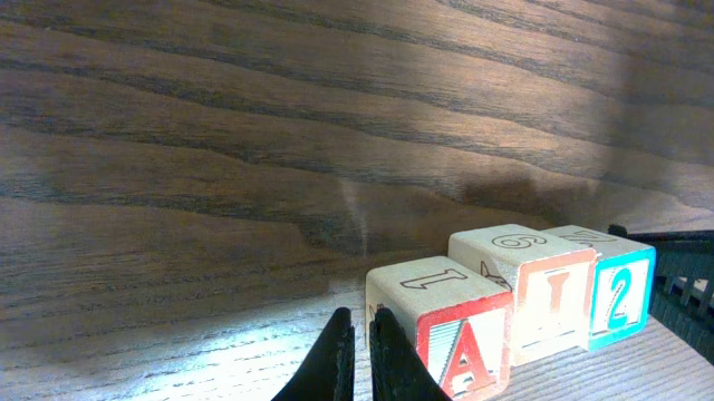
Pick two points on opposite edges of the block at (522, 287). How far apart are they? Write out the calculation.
Real span ≈ 4.2 cm
Endpoints: (522, 226), (522, 363)
Span in the image = 363 − 226 = 137 px
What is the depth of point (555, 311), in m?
0.101
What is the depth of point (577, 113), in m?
0.133
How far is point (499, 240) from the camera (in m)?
0.111
